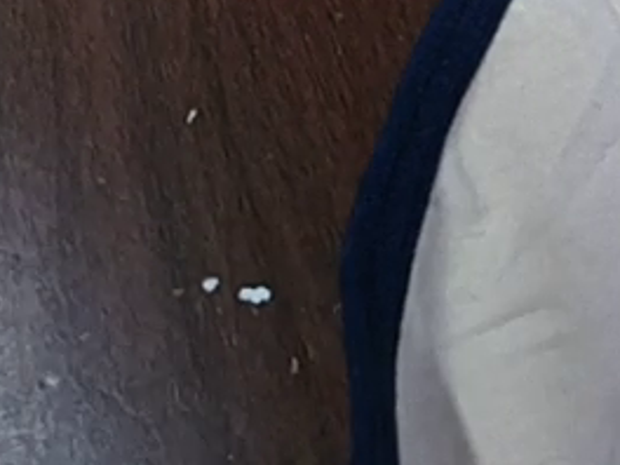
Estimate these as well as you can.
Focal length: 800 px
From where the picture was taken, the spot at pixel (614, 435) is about 11.1 centimetres away.
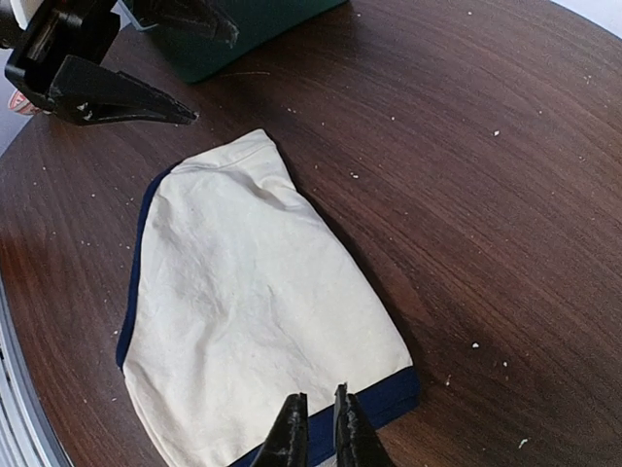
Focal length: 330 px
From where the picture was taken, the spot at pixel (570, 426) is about 12.7 centimetres away.
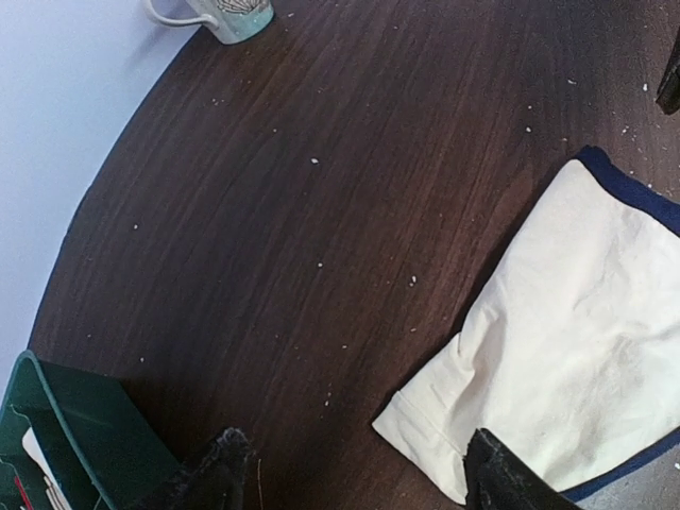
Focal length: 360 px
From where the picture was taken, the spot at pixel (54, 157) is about 29.4 centimetres away.
